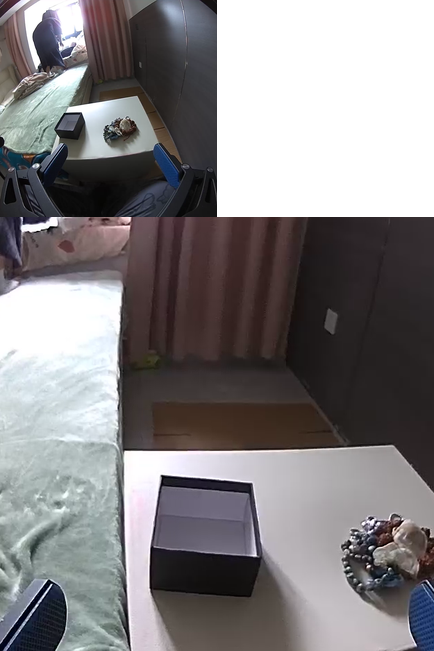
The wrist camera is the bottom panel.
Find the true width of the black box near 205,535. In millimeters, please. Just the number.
106

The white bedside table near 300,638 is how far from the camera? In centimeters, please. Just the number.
37.6

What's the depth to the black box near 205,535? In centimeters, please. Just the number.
41.6

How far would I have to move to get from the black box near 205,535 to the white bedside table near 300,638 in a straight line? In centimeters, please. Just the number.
13.7

